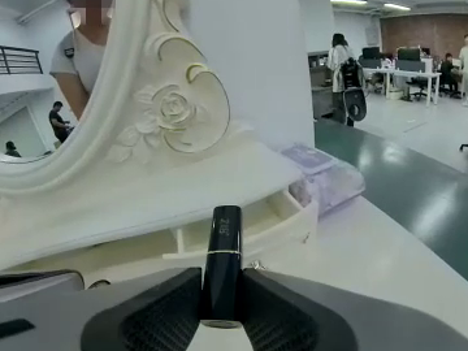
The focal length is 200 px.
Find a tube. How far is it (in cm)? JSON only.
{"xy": [224, 256], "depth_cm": 11.3}
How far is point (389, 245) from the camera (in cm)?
19.9
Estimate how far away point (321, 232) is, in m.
0.251
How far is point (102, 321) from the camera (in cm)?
4.7
